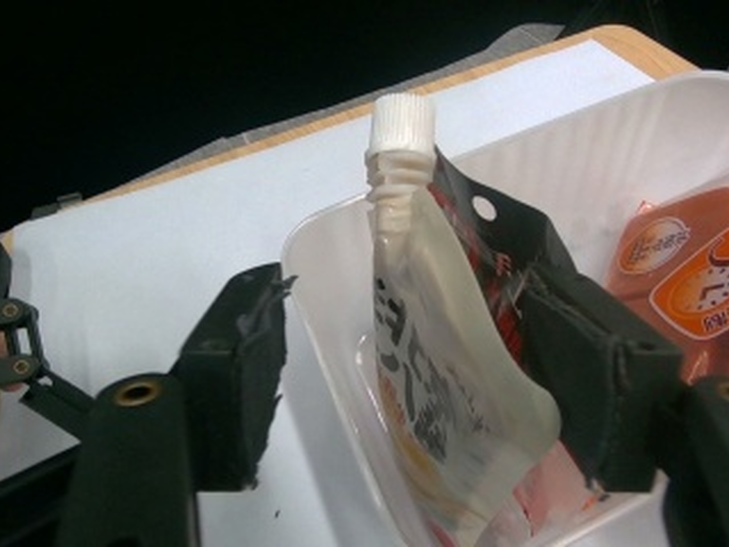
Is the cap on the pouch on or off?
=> The cap is on the pouch's spout.
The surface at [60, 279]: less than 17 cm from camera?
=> no
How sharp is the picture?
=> Slightly soft and grainy
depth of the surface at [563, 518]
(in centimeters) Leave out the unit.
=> 17.0
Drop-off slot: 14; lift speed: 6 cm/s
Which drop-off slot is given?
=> Slot 14
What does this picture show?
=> Black gripper jaws are on either side of a capped, spouted pouch in a whitish plastic bin, with other packets in the bin, on a white-covered table.
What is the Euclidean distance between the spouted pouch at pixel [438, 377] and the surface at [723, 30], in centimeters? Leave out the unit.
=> 135.9
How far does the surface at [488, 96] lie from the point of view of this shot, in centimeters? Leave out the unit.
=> 39.8
